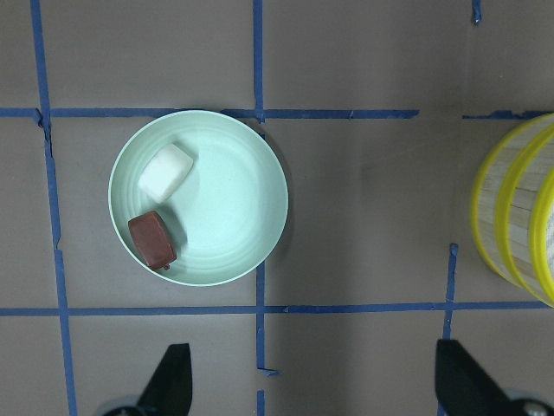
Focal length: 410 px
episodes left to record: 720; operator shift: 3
The spot at pixel [497, 277] or the point @ [167, 172], farther from camera?
Answer: spot at pixel [497, 277]
Tell me the distance between the camera and the point @ [152, 239]. [cm]
Answer: 45.5
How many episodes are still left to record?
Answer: There are 720 episodes left to record.
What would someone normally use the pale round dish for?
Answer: Serving or holding food
the depth at the spot at pixel [235, 78] (cm)?
Answer: 45.0
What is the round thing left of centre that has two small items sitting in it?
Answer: A pale green plate
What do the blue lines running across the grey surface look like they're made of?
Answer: They look like strips of blue adhesive tape.
